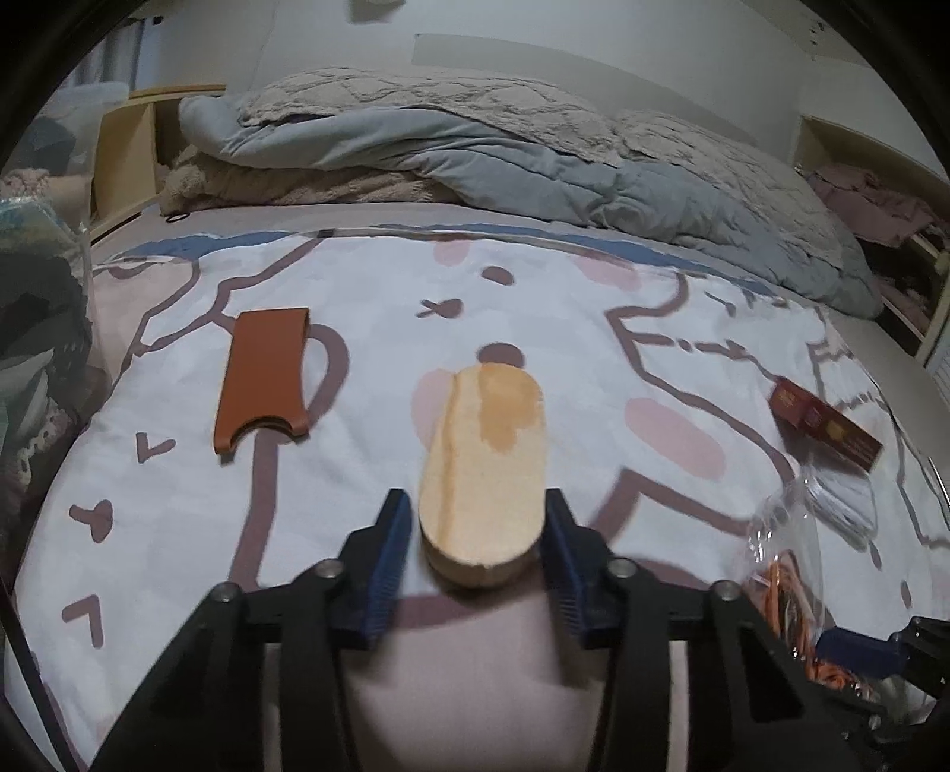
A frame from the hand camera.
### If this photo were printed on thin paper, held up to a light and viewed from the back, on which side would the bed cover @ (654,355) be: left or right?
Left.

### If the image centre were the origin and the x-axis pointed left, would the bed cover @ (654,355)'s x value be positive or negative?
Negative.

